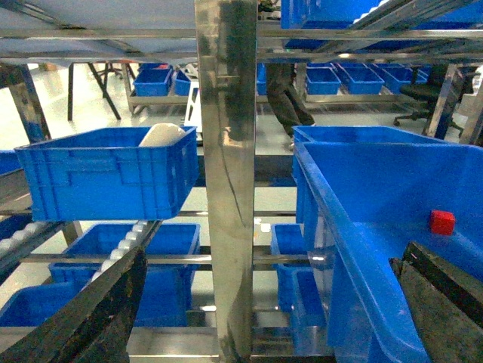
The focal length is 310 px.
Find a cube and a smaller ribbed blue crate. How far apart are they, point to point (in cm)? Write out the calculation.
Cube: pixel (441, 221), depth ≈ 59.6 cm
Smaller ribbed blue crate: pixel (106, 178), depth ≈ 63.3 cm
Offset across the image ≈ 67.4 cm
Depth offset = 63.3 - 59.6 = 3.7 cm
Distance = √(offset across the image² + depth offset²) = √(67.4² + 3.7²) = 67.5 cm
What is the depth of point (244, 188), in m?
0.241
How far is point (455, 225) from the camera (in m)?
0.622
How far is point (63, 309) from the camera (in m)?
0.070
